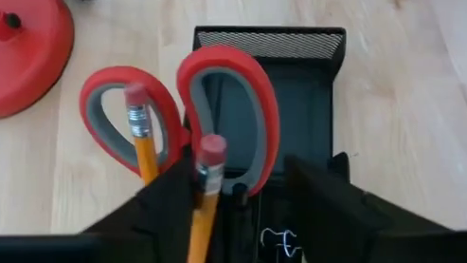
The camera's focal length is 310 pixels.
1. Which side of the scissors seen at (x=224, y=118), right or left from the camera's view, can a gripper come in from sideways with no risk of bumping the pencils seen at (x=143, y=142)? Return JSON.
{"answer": "right"}
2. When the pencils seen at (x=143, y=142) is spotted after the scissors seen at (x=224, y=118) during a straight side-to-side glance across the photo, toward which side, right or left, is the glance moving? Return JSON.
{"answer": "left"}
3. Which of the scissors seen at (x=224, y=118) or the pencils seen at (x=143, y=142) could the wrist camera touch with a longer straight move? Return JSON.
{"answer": "the scissors"}
